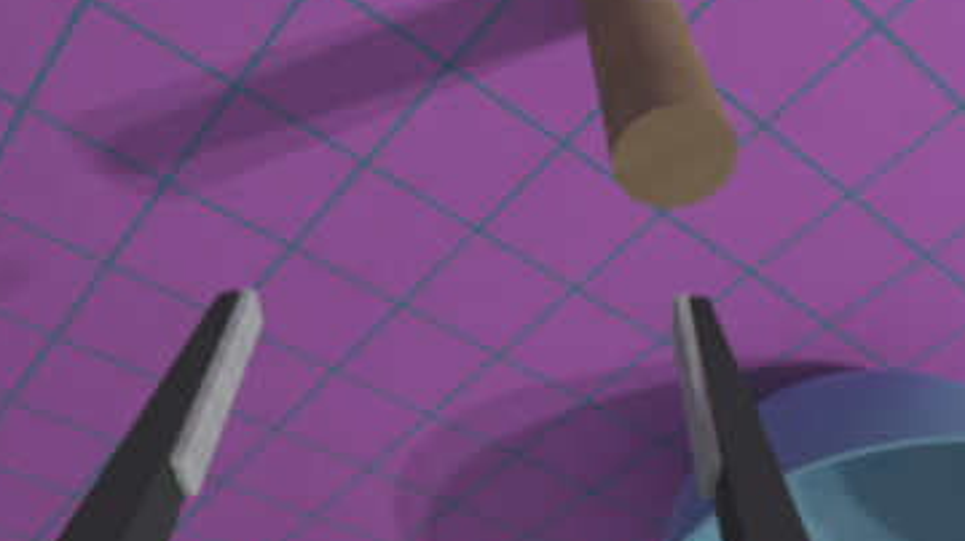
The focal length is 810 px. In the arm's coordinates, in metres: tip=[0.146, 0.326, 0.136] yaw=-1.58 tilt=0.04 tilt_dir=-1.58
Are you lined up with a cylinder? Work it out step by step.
Cylinder: pixel (650, 81)
Spot straight below the gripper: (479, 26)
Gap right in the image ~ 0.032 m
Gap up in the image ~ 0.024 m, after correcting for the viewing angle (in raw pixels, the point is below the landing spot)
Image right, in the arm's axes = (cos(yaw), sin(yaw)) = (cos(-1.58), sin(-1.58)) = (-0.009, -1.000)
Image up, in the arm's axes = (-sin(yaw), cos(yaw)) = (1.000, -0.009)
Move = gap right * image right + gap up * image up = 0.032 * (-0.009, -1.000) + 0.024 * (1.000, -0.009) = (0.024, -0.032) m
Target = tip + move = (0.146, 0.326) + (0.024, -0.032) = (0.170, 0.294) m
Distance to move = sqrt(0.024**2 + (-0.032)**2) = 0.040 m
Lined up (within 0.02 m)? 0.040 >= 0.02, so no
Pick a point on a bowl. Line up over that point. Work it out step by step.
Bowl: pixel (915, 523)
Spot straight below the gripper: (479, 26)
Gap right in the image ~ 0.173 m
Gap up in the image ~ -0.215 m
Image right, in the arm's axes = (cos(yaw), sin(yaw)) = (cos(-1.58), sin(-1.58)) = (-0.009, -1.000)
Image up, in the arm's axes = (-sin(yaw), cos(yaw)) = (1.000, -0.009)
Move = gap right * image right + gap up * image up = 0.173 * (-0.009, -1.000) + (-0.215) * (1.000, -0.009) = (-0.217, -0.171) m
Target = tip + move = (0.146, 0.326) + (-0.217, -0.171) = (-0.071, 0.155) m
Distance to move = sqrt((-0.217)**2 + (-0.171)**2) = 0.276 m
Lined up to begin with (within 0.02 m)? 0.276 >= 0.02, so no
